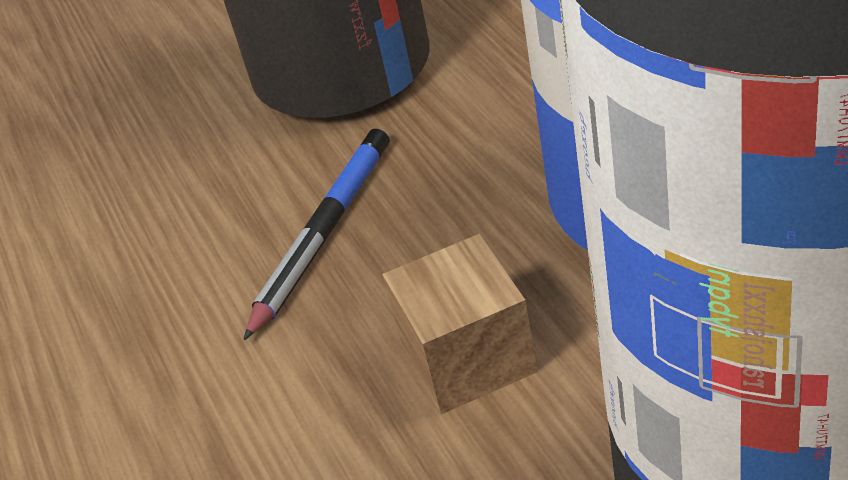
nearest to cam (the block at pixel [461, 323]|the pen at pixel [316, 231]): the block
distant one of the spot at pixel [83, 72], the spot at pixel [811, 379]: the spot at pixel [83, 72]
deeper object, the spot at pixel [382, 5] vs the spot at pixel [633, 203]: the spot at pixel [382, 5]
